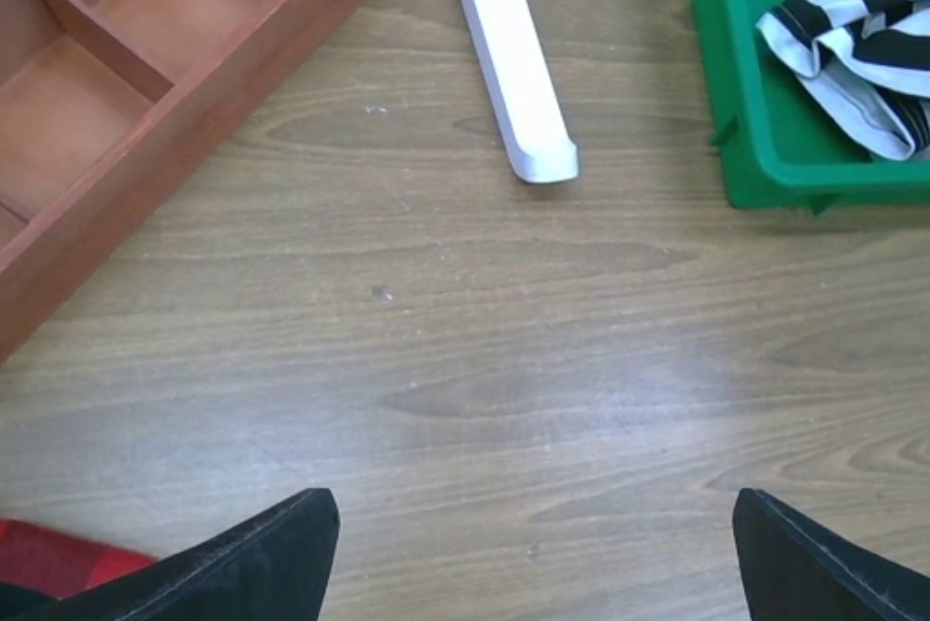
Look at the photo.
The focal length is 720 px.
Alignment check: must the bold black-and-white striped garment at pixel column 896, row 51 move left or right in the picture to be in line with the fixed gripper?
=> Left.
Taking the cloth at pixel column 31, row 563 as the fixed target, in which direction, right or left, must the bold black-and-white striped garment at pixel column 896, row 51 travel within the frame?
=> Left.
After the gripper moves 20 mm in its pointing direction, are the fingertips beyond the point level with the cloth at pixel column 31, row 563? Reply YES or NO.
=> NO.
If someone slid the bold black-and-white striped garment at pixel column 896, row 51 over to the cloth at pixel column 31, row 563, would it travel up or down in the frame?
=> Down.
